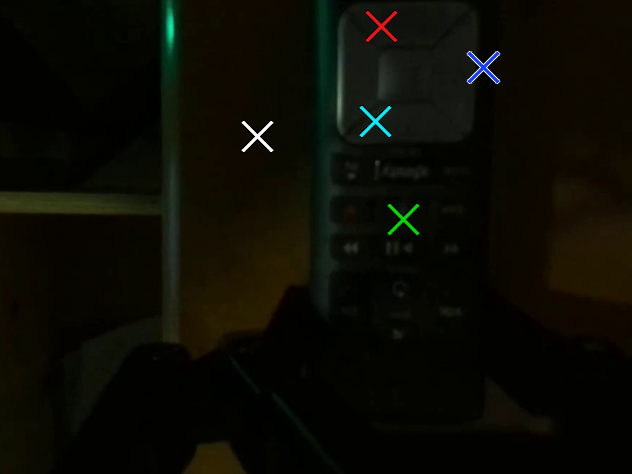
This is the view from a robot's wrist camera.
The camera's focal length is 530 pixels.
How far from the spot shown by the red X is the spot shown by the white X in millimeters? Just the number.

51

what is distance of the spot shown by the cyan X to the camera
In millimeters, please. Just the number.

137

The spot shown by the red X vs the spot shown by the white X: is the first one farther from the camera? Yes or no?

No.

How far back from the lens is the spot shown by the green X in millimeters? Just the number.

141

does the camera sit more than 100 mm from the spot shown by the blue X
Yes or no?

Yes.

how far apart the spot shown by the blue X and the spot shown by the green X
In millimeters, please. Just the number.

43

